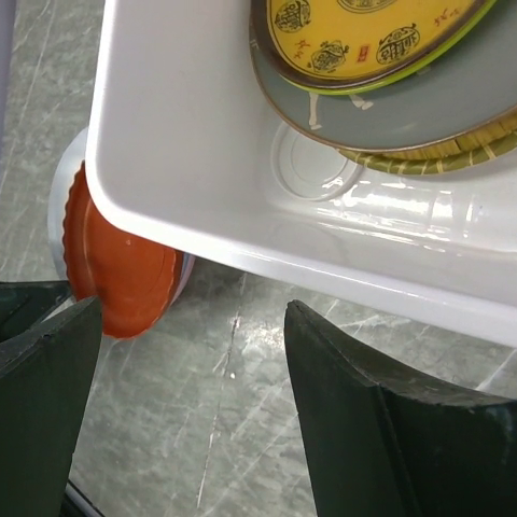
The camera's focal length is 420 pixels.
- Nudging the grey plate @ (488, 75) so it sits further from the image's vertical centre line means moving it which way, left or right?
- right
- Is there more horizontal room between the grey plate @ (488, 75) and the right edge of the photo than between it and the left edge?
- no
